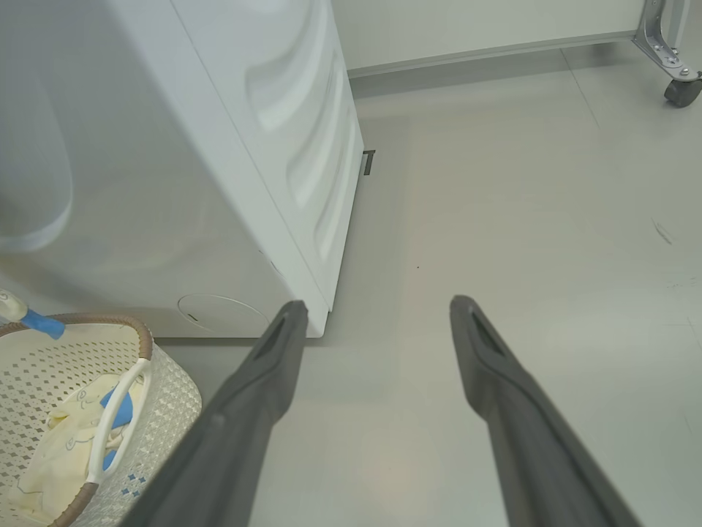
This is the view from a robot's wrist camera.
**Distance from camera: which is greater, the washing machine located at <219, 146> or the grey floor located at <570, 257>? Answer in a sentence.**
Given the washing machine located at <219, 146> and the grey floor located at <570, 257>, the farther one from the lens is the grey floor.

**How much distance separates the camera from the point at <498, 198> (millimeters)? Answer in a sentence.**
The distance between the lens and the point at <498, 198> is 587mm.

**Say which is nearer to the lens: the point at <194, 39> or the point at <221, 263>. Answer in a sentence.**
Of the point at <221, 263> and the point at <194, 39>, the one nearer the lens is the point at <194, 39>.

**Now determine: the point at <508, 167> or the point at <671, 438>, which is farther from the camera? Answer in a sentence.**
Looking at the point at <508, 167> and the point at <671, 438>, the one further back is the point at <508, 167>.

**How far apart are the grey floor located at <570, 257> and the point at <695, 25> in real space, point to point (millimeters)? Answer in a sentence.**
Measured point to point, the grey floor located at <570, 257> and the point at <695, 25> are 820mm apart.

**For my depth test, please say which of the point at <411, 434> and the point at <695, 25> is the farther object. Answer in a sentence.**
Comparing how far the point at <411, 434> and the point at <695, 25> are from the camera, the farther is the point at <695, 25>.

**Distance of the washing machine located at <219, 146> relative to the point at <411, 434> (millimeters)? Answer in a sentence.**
distance from the point at <411, 434> to the washing machine located at <219, 146> is roughly 345mm

